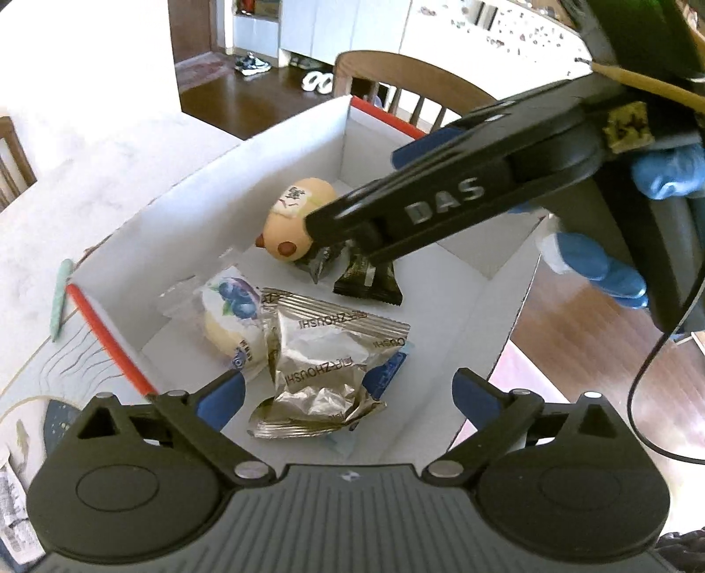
Find which of the point at (447,303) and the point at (280,14) lies farther from the camera.

The farther one is the point at (280,14).

What's the straight distance from the point at (447,303) over to the point at (454,68)?

roughly 62.8 inches

Compare the depth of the point at (273,137) and the point at (363,147); which is closer to the camera?

I'd say the point at (273,137).

what depth is the point at (454,68) at

Estimated at 51.7 inches.

Compute the depth of the point at (231,228) in camera coordinates.

Around 9.9 inches.

The point at (212,398) — depth?

The depth is 4.1 inches.

Distance, the point at (273,137) to the point at (231,228)?

3.1 inches

